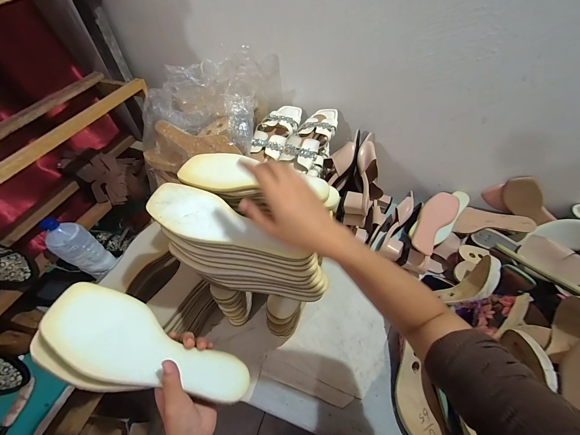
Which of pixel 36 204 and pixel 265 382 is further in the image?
pixel 36 204

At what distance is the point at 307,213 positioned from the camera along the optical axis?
0.27 meters

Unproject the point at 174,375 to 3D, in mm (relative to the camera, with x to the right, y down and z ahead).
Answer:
(-124, 170, 262)

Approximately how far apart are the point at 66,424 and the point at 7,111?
1053 mm

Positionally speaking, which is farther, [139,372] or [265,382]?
[265,382]

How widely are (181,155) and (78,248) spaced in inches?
14.92

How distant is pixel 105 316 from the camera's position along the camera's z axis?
0.28 meters

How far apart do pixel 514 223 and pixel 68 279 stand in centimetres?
129.7

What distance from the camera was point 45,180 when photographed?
0.80 m

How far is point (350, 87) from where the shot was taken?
668 mm

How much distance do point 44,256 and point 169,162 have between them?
1.420 ft

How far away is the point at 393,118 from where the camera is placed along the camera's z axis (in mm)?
686

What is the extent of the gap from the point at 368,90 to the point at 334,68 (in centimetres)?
10.9

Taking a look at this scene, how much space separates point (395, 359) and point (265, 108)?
0.72m

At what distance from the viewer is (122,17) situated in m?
0.69

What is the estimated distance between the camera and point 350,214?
0.66 metres

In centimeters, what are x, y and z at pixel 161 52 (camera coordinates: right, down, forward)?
(-38.5, -49.6, 73.4)

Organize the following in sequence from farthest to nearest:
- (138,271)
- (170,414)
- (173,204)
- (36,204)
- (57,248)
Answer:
(36,204) → (57,248) → (138,271) → (173,204) → (170,414)

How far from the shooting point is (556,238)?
631 mm

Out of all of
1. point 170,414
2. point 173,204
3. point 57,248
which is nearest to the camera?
point 170,414

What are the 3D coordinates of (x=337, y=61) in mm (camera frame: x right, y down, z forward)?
(122, -403, 629)

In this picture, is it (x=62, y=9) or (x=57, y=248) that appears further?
(x=62, y=9)

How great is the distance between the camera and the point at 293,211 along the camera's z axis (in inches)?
10.57
